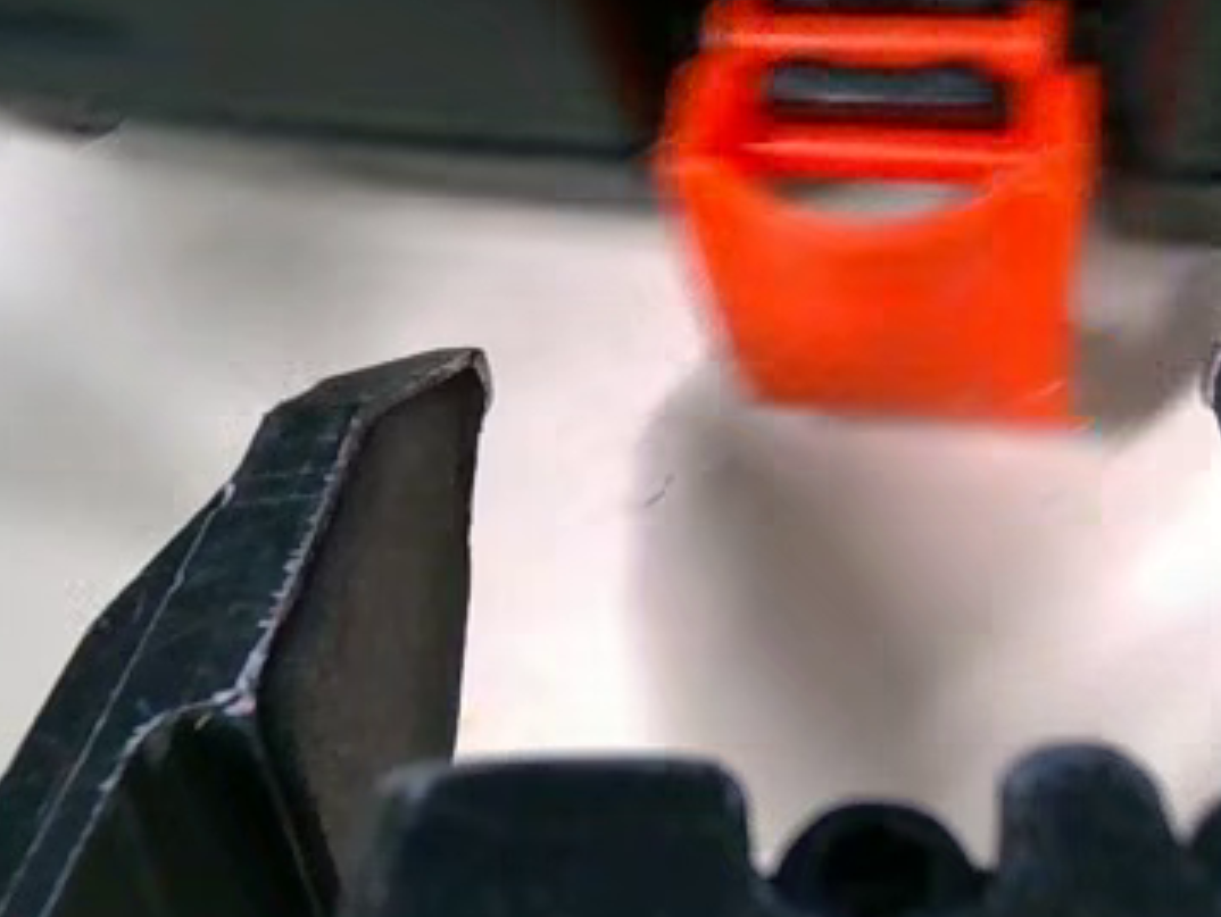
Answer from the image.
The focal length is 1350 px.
object width the orange latch seen at (922, 311) = 2.5 cm
